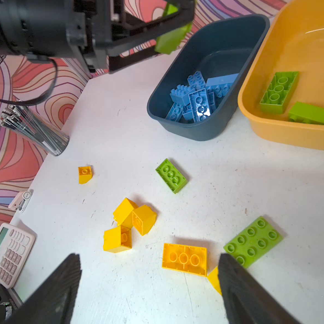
Going 10 cm along the direction the fingers point: short of the upturned green brick @ x=171, y=175 still? True or false?
Answer: True
How far forward must the end effector still travel before its fingertips come level with the long yellow brick @ x=185, y=258? Tell me briefly.
Answer: 11 cm ahead.
gripper to the lone yellow brick @ x=85, y=174: go left or go right? Tell me briefly.
Answer: Left for the lone yellow brick @ x=85, y=174.
how far do the fingers have to go forward to get to the lone yellow brick @ x=85, y=174
Tell me briefly.
Answer: 35 cm forward.
